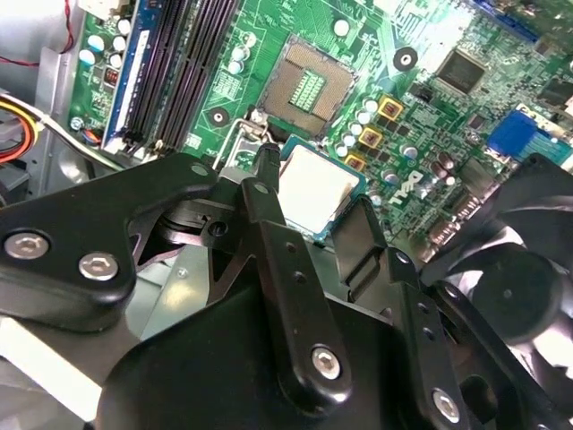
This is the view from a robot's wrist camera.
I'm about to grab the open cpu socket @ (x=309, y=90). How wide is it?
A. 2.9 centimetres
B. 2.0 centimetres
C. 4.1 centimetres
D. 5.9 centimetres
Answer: C.
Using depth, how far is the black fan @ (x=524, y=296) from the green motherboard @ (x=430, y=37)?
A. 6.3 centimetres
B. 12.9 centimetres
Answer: B.
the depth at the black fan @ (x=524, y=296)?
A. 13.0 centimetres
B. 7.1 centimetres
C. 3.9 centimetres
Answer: A.
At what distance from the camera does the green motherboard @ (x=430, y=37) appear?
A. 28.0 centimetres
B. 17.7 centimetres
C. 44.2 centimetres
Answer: B.
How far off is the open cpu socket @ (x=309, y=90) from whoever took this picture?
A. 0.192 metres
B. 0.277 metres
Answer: A.
